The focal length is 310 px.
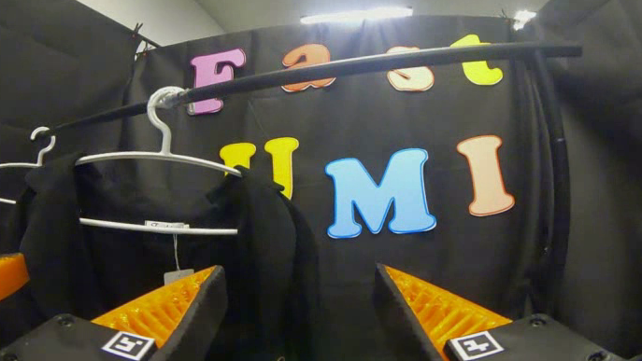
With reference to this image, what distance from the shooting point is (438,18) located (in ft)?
3.56

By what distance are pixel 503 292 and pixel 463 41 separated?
3.663 ft

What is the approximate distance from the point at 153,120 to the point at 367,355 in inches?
38.82

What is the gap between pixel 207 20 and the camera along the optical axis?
2.56 m

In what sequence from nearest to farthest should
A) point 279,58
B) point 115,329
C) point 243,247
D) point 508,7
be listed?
point 115,329 < point 243,247 < point 279,58 < point 508,7

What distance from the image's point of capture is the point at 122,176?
1.11 metres

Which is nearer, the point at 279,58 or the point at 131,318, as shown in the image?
the point at 131,318

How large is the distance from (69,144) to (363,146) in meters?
1.19

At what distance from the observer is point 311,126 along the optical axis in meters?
1.08

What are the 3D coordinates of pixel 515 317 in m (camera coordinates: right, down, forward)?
(0.689, 0.580, 0.789)

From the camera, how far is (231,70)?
3.918 feet

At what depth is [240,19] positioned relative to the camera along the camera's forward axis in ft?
8.58

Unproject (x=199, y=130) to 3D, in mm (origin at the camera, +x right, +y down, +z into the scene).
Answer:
(-507, -230, 1157)

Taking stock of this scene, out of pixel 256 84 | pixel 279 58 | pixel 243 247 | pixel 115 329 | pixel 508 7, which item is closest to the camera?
pixel 115 329

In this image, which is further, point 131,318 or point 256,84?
point 256,84

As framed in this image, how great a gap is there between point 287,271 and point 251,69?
1.10 meters

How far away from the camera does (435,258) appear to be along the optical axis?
0.89 metres

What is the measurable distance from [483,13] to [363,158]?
8.704ft

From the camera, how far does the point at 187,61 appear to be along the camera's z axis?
124.5cm

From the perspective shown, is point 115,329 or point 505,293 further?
point 505,293

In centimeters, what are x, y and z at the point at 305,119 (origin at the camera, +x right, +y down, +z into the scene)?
(-5.8, -25.5, 108.8)

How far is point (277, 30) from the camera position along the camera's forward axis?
122.2 centimetres

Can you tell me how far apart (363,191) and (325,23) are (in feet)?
2.89
